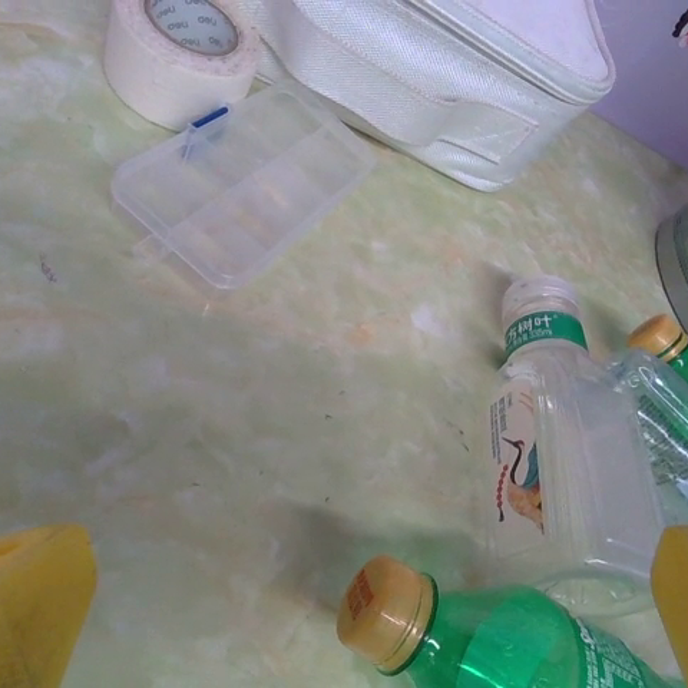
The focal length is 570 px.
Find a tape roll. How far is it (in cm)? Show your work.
Location: (179, 50)
Edge pixels: (103, 65), (257, 65)
Apparent size = 257 - 103 = 154 px
Physical size: about 6.9 cm
Distance = focal length * physical size / apparent size = 570 * 6.9 / 154 = 25.5 cm
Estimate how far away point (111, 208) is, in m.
0.23
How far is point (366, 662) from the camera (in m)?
0.20
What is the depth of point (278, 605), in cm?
19.3
